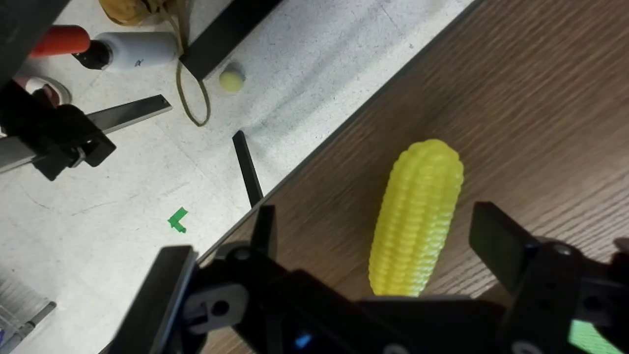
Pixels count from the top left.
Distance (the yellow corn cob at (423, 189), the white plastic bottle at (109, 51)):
69.8 cm
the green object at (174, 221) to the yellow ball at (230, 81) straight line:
47.8 cm
